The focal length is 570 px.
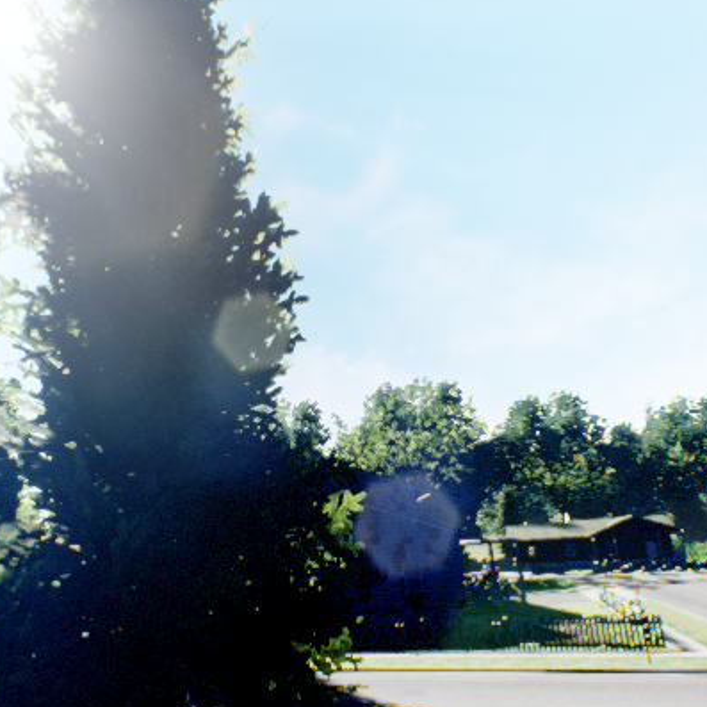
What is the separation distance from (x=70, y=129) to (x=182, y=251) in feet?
16.6

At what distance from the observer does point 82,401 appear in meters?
8.46

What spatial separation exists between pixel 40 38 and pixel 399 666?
65.9 feet

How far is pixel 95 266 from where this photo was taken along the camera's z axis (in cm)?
848

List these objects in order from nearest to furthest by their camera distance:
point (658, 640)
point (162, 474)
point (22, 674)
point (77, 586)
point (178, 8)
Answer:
point (22, 674), point (77, 586), point (162, 474), point (178, 8), point (658, 640)

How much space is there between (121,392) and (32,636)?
3337mm

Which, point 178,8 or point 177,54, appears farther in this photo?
point 177,54

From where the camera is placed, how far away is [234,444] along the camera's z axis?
362 inches

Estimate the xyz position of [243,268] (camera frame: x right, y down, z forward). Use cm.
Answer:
(-191, -140, 975)

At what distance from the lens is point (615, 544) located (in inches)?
2896

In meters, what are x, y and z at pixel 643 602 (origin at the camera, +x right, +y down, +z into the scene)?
(17.64, 15.42, 34.61)

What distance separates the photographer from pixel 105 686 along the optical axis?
681 cm

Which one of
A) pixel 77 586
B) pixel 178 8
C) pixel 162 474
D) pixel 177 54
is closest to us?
pixel 77 586

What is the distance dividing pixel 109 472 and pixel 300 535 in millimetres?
3287

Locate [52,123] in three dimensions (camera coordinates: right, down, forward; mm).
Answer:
(-5283, -3940, 10098)

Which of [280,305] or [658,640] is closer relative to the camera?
[280,305]

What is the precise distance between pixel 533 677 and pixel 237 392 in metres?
14.6

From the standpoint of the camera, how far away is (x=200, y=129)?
10.2m

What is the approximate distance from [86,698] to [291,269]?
7.52 meters

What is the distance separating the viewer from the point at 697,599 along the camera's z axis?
1410 inches

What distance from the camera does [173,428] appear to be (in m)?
8.14

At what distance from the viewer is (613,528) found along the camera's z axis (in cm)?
7421

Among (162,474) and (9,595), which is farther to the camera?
(162,474)
